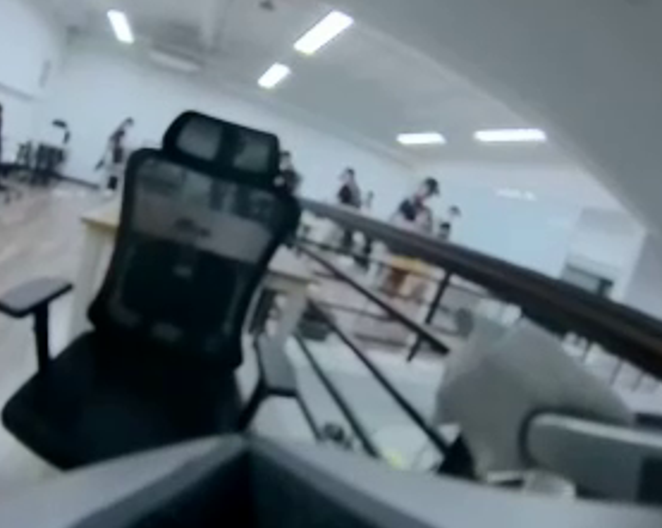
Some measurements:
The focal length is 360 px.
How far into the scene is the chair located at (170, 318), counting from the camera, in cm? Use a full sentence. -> The estimated depth of the chair located at (170, 318) from the camera is 92.5 centimeters.
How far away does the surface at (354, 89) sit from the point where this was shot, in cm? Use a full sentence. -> In this image, the depth of the surface at (354, 89) is roughly 561.4 centimeters.
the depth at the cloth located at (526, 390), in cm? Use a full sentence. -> The distance from the camera to the cloth located at (526, 390) is 15.9 centimeters.
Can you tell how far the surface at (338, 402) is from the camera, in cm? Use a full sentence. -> As far as I can tell, the surface at (338, 402) is 114.7 centimeters from the camera.
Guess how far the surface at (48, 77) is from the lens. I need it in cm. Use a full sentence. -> The surface at (48, 77) lies at roughly 428.1 centimeters from the camera.
